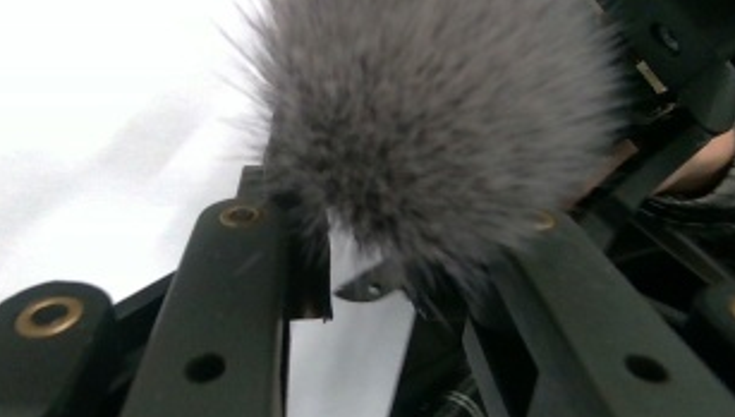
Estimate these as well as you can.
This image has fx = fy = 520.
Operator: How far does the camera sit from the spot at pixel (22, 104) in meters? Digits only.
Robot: 0.182
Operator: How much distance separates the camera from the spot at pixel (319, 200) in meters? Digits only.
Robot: 0.079
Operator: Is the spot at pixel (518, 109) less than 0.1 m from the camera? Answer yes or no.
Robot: yes
